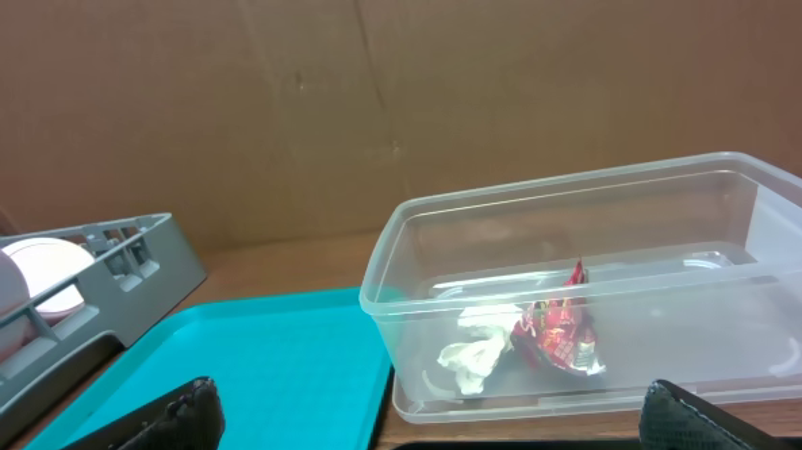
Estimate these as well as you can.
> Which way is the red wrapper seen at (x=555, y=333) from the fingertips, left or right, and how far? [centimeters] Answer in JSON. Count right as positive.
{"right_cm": 7.9}
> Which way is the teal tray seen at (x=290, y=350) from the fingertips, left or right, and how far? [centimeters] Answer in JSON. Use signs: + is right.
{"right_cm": -13.9}
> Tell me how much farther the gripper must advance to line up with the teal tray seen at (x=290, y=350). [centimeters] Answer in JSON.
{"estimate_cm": 27.5}
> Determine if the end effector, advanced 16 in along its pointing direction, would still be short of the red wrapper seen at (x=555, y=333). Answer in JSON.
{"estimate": false}
